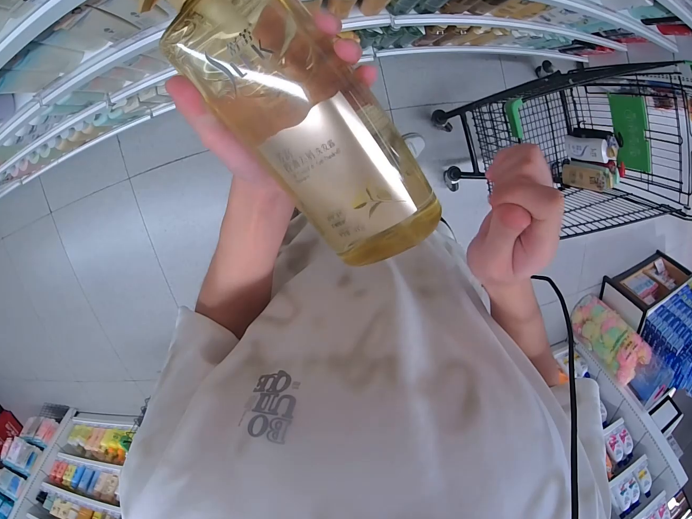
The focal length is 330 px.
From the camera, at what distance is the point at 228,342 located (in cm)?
27.0

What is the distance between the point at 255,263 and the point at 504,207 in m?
0.213

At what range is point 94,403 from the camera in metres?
1.904

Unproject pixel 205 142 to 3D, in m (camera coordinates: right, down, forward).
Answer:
(-0.091, -0.079, 0.192)

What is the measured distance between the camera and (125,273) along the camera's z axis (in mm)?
1418

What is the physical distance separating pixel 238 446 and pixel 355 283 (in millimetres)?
178

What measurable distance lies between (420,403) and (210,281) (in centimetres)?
22.1

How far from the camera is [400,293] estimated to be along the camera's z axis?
274 millimetres

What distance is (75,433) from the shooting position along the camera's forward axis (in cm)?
180.5

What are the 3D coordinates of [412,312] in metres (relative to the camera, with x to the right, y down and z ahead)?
(0.055, 0.043, 0.261)

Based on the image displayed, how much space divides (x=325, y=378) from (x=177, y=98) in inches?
8.04

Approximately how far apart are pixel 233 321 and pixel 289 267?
96mm

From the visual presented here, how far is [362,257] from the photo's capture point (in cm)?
22.8

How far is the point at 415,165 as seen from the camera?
0.213 m

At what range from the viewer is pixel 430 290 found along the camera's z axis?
11.65 inches

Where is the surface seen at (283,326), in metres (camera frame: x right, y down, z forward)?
(-0.054, 0.058, 0.275)

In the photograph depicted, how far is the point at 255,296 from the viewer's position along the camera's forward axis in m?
0.310
